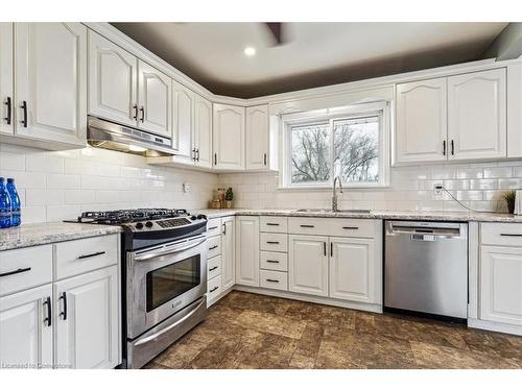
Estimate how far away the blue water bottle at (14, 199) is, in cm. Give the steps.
Opposite edges: (11, 177), (18, 226)
Physical span ≈ 29.2 cm
Apparent span = √((18 - 11)² + (226 - 177)²) = 49 px
Focal length ≈ 260 px
Depth = focal length · physical span / apparent span = 260 · 29.2 / 49 = 154.9 cm
